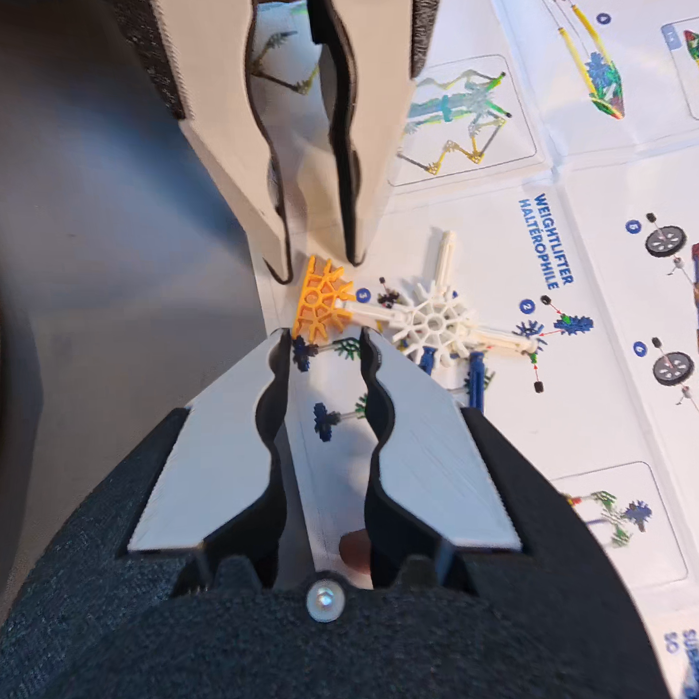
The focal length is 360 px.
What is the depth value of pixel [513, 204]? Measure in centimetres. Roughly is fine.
Approximately 17 centimetres.
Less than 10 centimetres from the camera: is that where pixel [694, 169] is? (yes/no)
No.
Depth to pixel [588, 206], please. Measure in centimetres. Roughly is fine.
Approximately 17 centimetres.
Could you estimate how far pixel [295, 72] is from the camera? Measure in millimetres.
Approximately 180 millimetres.
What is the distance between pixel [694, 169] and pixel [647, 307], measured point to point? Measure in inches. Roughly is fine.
Approximately 3 inches.
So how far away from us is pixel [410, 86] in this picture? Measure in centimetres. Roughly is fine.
Approximately 12 centimetres.
